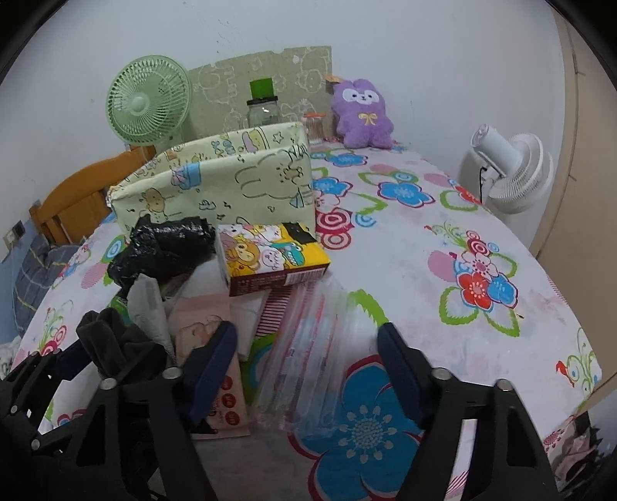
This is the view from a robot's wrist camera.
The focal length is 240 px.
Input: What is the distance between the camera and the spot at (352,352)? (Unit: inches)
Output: About 5in.
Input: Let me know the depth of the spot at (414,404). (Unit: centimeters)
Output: About 6cm.
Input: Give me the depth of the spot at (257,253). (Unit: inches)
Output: About 6in.
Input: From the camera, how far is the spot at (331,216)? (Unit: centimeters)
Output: About 26cm.
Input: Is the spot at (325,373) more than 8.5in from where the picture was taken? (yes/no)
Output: No.
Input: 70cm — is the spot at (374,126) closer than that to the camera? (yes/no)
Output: Yes.
